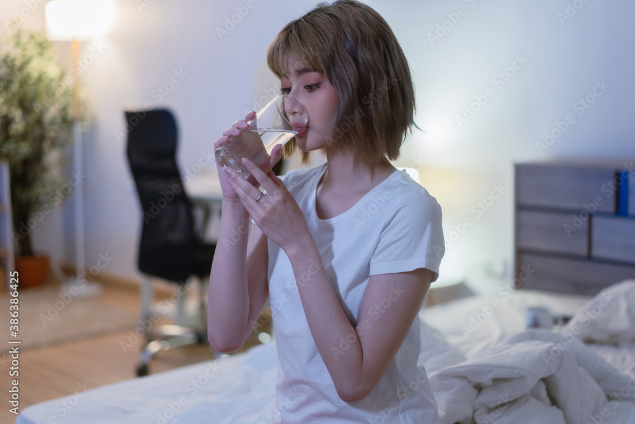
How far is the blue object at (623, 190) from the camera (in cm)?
226.8
